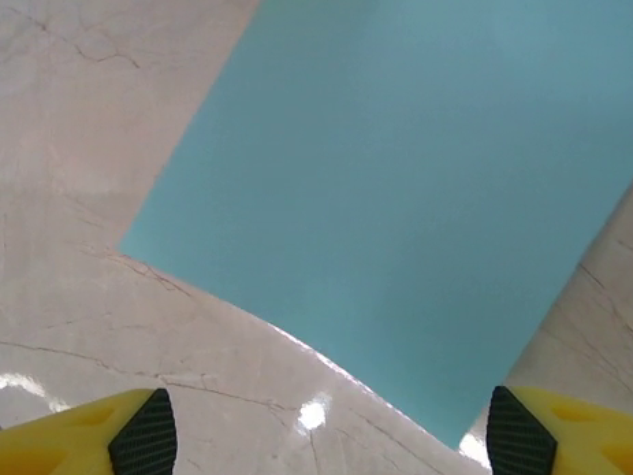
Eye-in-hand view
Operator: Is the point at (420, 69) further away from the camera than the point at (97, 455)?
A: Yes B: No
Robot: A
Operator: Verify: the point at (317, 474) has smaller depth from the camera than the point at (71, 300).
A: No B: Yes
Robot: B
Operator: How far off is the point at (261, 274) from whoever took this picture?
A: 0.17 meters B: 0.11 meters
Robot: A
Operator: How far does the point at (341, 357) lie from the point of view of this shot?
A: 0.07 meters B: 0.16 meters C: 0.03 meters
Robot: B
Operator: Depth estimate for the point at (88, 273), please.
A: 0.05 meters B: 0.20 meters C: 0.41 meters D: 0.10 meters
Robot: B
